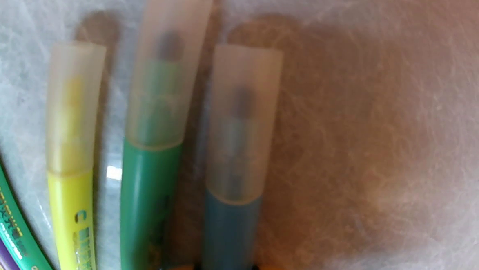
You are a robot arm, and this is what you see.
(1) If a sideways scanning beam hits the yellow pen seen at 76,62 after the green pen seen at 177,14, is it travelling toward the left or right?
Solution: left
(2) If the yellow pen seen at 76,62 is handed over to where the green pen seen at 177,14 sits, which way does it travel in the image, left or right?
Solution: right
